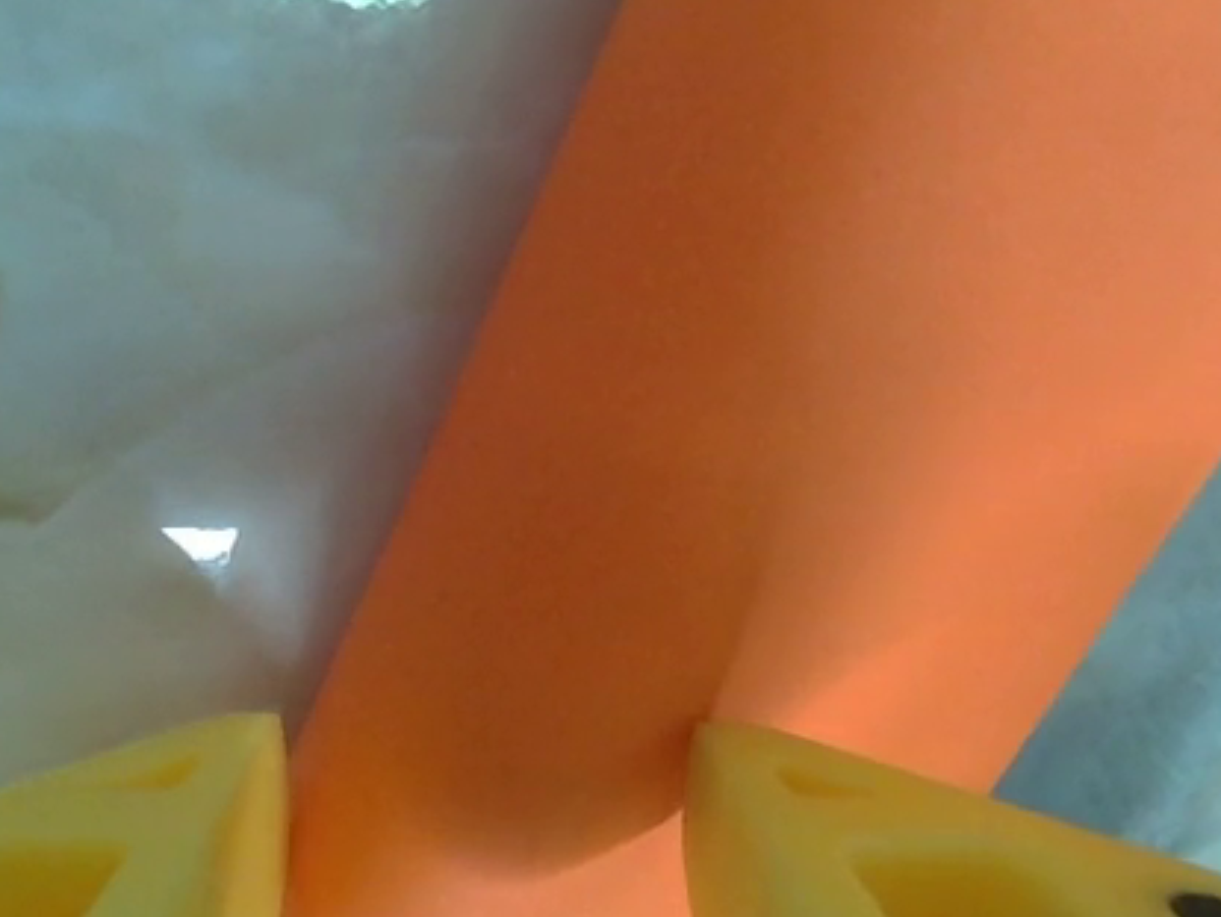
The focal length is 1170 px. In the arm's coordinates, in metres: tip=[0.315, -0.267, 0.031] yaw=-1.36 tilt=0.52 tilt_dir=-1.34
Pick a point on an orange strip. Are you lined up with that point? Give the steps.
Orange strip: at (868, 426)
Going straight down, the gripper lands at: (474, 752)
Error right in the picture: about 0.036 m
Error up in the picture: about 0.022 m
Picture right, in the arm's axes = (cos(yaw), sin(yaw)) = (cos(-1.36), sin(-1.36)) = (0.209, -0.978)
Picture up, in the arm's axes = (-sin(yaw), cos(yaw)) = (0.978, 0.209)
Move = error right * picture right + error up * picture up = 0.036 * (0.209, -0.978) + 0.022 * (0.978, 0.209) = (0.029, -0.031) m
Goal = tip + move = (0.315, -0.267) + (0.029, -0.031) = (0.344, -0.298) m
Length of the move = sqrt(0.029^2 + (-0.031)^2) = 0.042 m
Lined up (within 0.02 m)? 0.042 >= 0.02, so no
